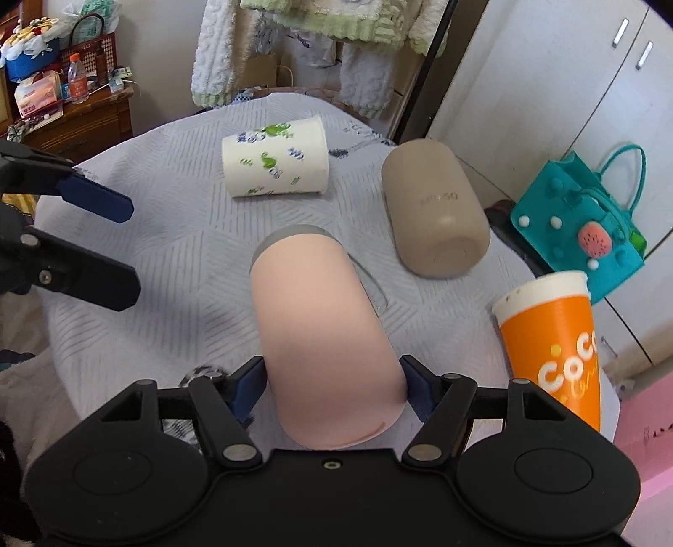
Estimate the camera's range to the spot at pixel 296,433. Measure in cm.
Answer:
10.9 cm
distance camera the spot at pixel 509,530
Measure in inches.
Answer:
1.3 in
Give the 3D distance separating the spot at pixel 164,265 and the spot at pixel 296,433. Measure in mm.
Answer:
162 mm
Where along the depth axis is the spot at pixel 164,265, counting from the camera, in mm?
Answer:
205 mm
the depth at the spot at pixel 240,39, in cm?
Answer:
63.6 cm
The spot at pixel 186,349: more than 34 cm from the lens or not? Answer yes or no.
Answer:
No
